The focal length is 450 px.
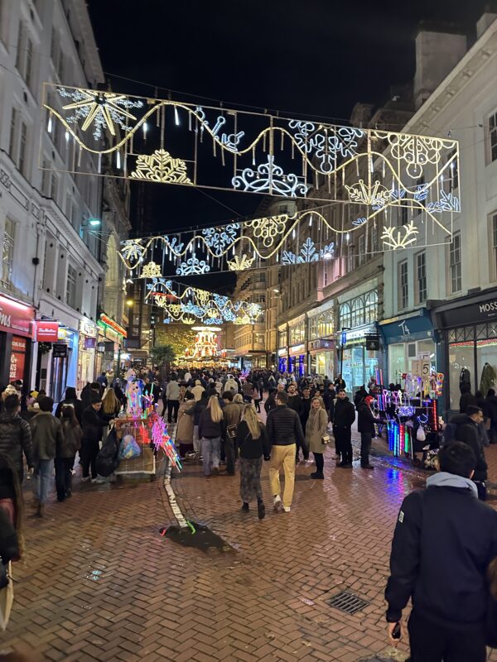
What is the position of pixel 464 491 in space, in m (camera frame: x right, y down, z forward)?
(1.15, 0.85, 2.39)

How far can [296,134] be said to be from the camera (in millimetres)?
10617

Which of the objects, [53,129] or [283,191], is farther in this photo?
[53,129]

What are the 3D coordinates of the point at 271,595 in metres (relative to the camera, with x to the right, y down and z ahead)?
(0.23, 2.64, 4.48)

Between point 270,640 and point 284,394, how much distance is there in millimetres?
3820

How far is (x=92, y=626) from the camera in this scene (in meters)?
3.91

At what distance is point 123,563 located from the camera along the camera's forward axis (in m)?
5.20

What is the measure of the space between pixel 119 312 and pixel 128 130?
33493mm

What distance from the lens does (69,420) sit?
771 centimetres

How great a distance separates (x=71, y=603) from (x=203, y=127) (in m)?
9.24

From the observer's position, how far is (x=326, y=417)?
9406mm

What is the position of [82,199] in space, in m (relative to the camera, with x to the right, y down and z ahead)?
(-9.28, -7.38, 25.08)

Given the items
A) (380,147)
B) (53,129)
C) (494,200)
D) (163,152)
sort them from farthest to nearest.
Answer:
(380,147) → (53,129) → (494,200) → (163,152)

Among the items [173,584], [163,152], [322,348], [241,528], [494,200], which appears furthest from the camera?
[322,348]

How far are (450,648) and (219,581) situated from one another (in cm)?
302

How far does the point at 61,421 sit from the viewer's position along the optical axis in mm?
7754

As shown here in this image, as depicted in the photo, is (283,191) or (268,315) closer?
(283,191)

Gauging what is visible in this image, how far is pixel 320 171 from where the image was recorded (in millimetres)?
10891

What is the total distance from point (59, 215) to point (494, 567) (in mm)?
19812

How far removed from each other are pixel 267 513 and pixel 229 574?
2.21 m

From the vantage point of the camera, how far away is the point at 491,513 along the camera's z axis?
2342mm

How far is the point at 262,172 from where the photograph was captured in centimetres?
1024
